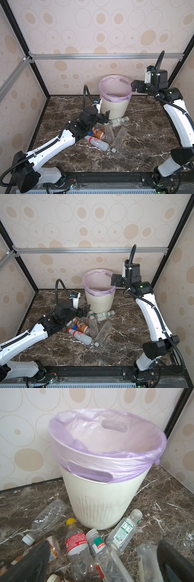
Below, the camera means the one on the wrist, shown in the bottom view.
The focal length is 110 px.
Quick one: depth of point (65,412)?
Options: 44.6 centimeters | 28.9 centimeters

28.9 centimeters

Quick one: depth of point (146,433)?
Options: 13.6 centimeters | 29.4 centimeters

29.4 centimeters

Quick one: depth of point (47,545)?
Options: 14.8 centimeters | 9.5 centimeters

9.5 centimeters

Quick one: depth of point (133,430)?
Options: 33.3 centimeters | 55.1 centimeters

33.3 centimeters

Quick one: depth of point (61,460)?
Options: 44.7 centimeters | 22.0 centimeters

22.0 centimeters

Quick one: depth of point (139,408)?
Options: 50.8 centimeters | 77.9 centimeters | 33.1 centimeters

50.8 centimeters

